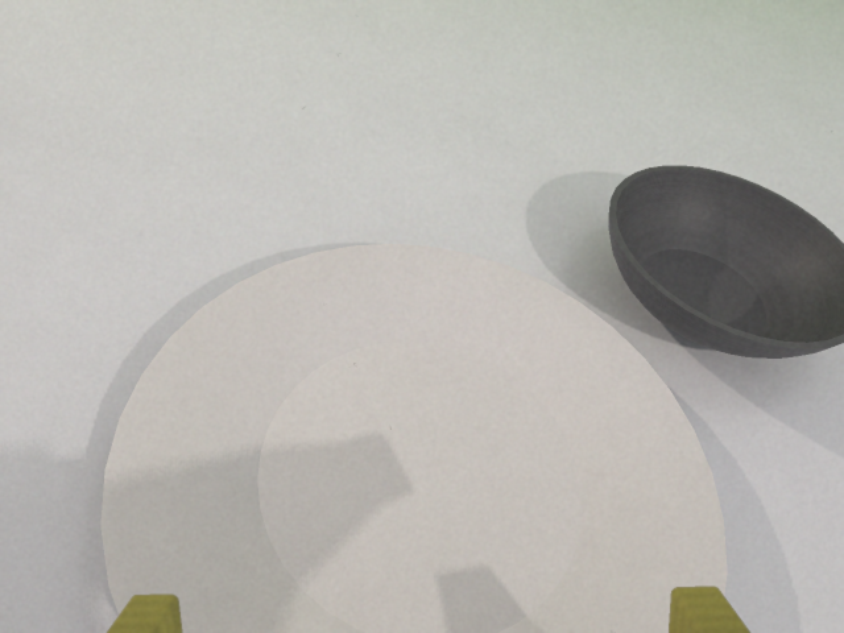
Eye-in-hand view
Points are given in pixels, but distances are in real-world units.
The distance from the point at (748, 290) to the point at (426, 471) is 18.3 cm.
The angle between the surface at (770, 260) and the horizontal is 45°.
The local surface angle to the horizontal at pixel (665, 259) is 0°.
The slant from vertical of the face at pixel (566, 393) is 66°.
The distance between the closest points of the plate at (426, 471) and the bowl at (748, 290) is 1.9 cm.
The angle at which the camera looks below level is 47°.
